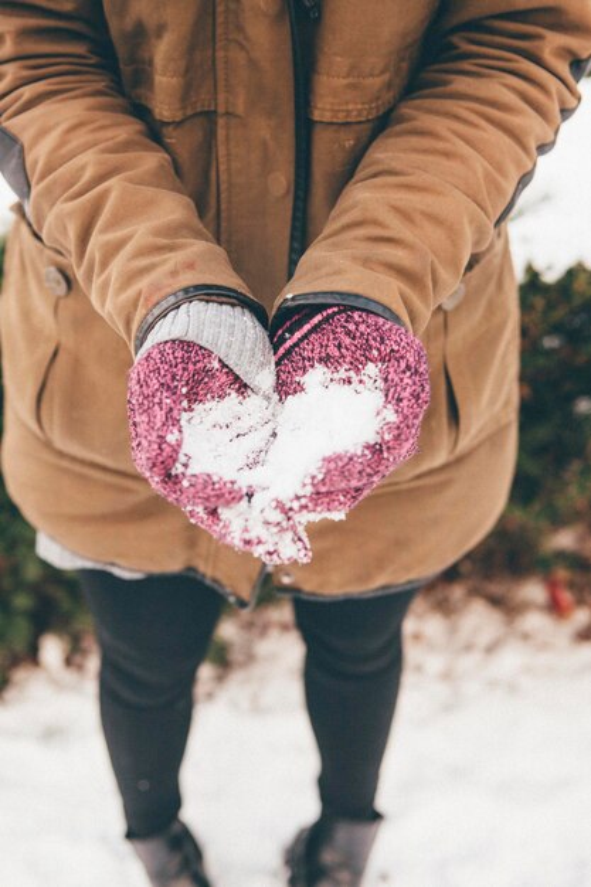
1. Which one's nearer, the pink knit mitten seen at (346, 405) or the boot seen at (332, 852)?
The pink knit mitten.
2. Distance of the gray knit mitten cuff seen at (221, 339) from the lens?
34.5 in.
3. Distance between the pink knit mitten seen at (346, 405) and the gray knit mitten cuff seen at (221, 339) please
3.9 in.
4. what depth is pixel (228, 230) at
40.6 in.
